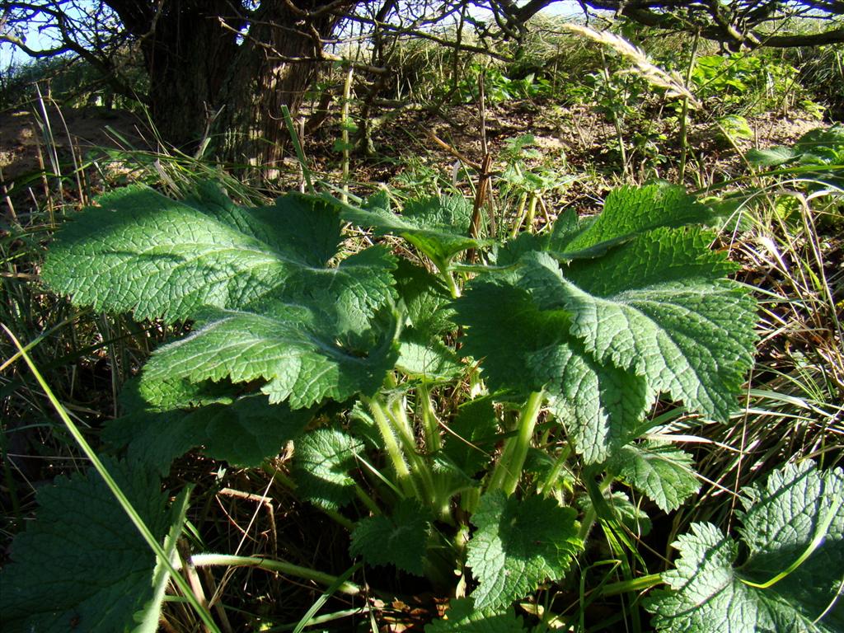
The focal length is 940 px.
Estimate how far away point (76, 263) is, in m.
0.651
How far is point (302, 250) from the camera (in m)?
0.718
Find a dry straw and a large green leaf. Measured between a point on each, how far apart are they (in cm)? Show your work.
Dry straw: at (640, 63), depth: about 77.4 cm
Large green leaf: at (203, 254), depth: about 66.7 cm
Gap in the image plane: about 37.2 cm
Depth gap = 77.4 - 66.7 = 10.7 cm
Distance = sqrt(gap in the image plane^2 + depth gap^2) = sqrt(37.2^2 + 10.7^2) = 38.7 cm
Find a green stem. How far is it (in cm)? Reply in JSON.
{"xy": [274, 567], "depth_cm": 65.9}
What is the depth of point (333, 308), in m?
0.639
